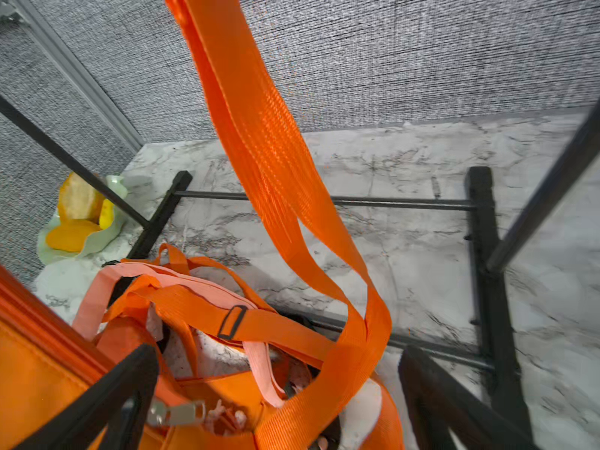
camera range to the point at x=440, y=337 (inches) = 11.9
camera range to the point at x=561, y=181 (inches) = 7.6
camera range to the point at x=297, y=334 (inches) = 11.8
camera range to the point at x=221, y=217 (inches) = 20.1
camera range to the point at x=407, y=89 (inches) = 19.3
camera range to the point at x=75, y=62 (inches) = 24.3
